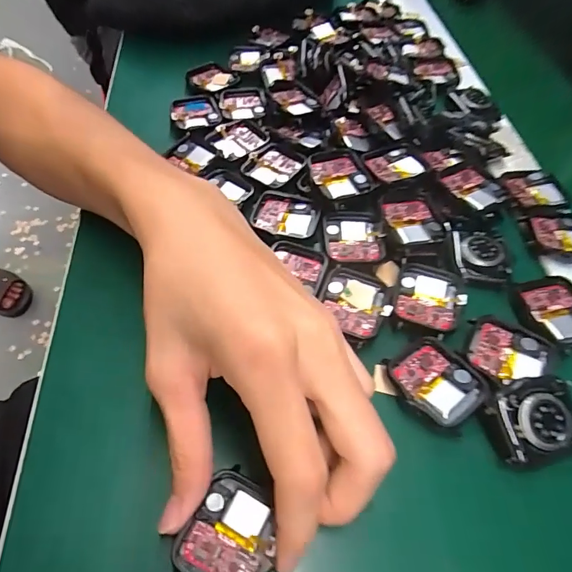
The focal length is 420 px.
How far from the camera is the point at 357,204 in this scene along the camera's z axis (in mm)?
280

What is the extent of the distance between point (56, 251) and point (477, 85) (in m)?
1.175

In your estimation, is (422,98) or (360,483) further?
(422,98)

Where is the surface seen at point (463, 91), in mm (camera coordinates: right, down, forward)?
(151, -166, 381)

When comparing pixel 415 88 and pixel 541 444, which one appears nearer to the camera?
pixel 541 444

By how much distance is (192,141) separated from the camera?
316 millimetres

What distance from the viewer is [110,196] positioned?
0.224 meters

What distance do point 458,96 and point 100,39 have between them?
0.432 metres

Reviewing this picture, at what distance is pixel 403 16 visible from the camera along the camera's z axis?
47.1cm

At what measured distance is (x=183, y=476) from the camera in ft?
0.562

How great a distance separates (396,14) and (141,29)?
26.7 centimetres

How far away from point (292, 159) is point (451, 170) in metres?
0.110

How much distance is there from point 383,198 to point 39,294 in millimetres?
1093

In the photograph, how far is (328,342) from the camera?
16.3 centimetres

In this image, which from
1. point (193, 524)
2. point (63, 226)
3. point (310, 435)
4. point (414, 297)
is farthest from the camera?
point (63, 226)

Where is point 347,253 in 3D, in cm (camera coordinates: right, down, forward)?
(3.7, -2.0, 26.6)

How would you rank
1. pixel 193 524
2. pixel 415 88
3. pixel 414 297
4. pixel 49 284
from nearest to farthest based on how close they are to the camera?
pixel 193 524 → pixel 414 297 → pixel 415 88 → pixel 49 284

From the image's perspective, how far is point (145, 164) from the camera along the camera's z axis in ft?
0.740

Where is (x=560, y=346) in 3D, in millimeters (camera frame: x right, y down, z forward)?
(146, 33, 237)

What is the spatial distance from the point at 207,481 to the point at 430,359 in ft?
0.419

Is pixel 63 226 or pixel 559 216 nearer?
pixel 559 216

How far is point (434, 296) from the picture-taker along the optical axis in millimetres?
252

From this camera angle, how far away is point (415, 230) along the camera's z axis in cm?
26.9
